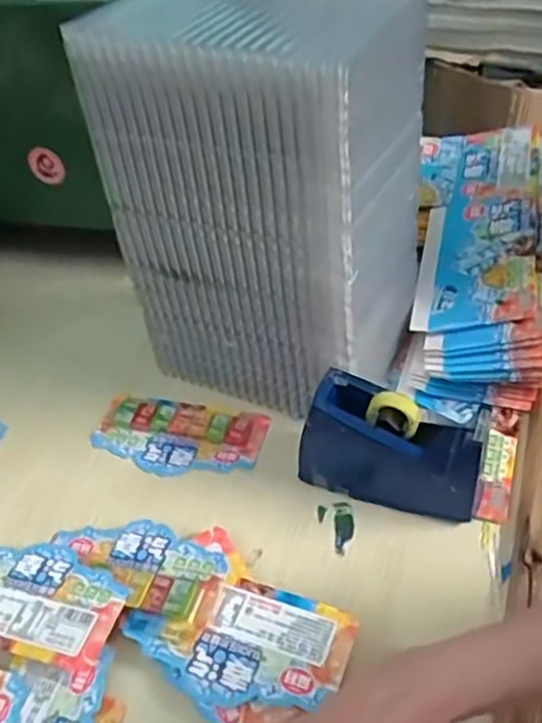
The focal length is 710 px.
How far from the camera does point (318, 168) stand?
0.44 meters

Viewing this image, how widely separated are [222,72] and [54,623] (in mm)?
365

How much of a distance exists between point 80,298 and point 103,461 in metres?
0.21

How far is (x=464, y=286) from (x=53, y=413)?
384mm

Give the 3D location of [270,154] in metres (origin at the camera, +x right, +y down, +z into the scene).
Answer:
(0.000, -0.129, 0.447)

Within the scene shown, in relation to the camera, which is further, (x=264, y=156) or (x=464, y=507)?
(x=464, y=507)

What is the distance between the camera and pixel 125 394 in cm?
64.4

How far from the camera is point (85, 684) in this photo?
44.6 centimetres

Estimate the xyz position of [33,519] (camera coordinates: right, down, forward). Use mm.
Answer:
(-186, 125, 559)

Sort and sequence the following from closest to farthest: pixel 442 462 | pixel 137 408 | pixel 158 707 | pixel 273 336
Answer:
pixel 158 707 → pixel 442 462 → pixel 273 336 → pixel 137 408

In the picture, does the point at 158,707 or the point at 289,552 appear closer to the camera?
the point at 158,707

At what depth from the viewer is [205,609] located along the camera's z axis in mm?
469

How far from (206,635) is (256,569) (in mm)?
71

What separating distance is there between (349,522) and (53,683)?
23.0 cm

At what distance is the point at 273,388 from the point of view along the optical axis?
59.5 centimetres

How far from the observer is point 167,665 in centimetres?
45.0

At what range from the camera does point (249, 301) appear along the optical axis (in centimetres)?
53.8

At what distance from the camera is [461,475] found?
1.601 feet

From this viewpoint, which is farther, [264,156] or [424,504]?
[424,504]

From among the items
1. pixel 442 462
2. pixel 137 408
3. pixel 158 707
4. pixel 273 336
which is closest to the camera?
pixel 158 707

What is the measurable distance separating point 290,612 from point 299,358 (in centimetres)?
19.3

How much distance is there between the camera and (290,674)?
1.411 ft

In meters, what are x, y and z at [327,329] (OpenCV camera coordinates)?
(0.042, -0.023, 0.523)
